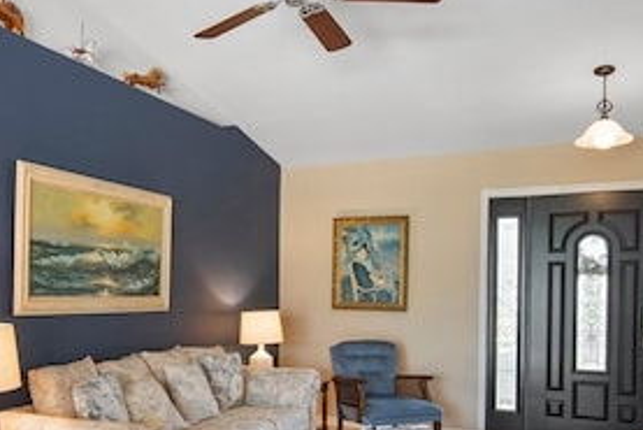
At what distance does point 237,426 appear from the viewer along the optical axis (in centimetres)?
373

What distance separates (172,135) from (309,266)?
6.92ft

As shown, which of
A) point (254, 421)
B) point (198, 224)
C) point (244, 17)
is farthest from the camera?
point (198, 224)

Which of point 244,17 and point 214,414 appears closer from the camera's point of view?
point 244,17

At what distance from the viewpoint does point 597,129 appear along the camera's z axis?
428 centimetres

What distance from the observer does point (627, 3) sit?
3935 mm

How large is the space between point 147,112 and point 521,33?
2.52 meters

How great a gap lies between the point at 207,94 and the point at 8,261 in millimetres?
2256

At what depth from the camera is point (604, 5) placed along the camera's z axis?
3.96 meters

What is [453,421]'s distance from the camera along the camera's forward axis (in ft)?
18.6

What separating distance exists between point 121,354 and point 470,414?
319 centimetres

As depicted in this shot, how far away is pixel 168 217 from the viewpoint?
465 cm

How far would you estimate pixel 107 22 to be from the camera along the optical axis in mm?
4095

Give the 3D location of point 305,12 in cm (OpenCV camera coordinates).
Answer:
(-9, -87, 296)

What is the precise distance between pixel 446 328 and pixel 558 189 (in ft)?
4.91

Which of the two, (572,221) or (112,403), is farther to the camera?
(572,221)

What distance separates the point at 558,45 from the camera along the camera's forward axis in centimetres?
434

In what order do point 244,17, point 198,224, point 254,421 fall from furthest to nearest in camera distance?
point 198,224 → point 254,421 → point 244,17

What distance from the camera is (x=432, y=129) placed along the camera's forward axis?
18.4 ft

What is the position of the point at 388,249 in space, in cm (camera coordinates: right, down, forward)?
(60, 37, 603)

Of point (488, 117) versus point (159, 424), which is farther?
point (488, 117)

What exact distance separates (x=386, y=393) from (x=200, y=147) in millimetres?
2654

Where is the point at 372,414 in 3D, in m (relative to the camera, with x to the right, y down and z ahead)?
(0.39, 1.59, 4.86)
